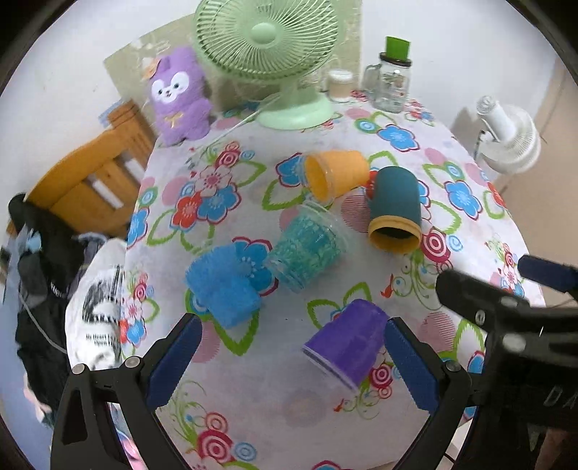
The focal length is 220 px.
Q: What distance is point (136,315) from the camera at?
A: 260 mm.
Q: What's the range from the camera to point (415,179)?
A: 260 mm.
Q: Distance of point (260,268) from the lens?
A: 274 mm.
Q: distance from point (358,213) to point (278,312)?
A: 170 mm.
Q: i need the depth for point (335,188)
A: 259 mm.
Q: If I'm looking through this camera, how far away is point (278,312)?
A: 249 mm.
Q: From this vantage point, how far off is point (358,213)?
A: 294 mm.
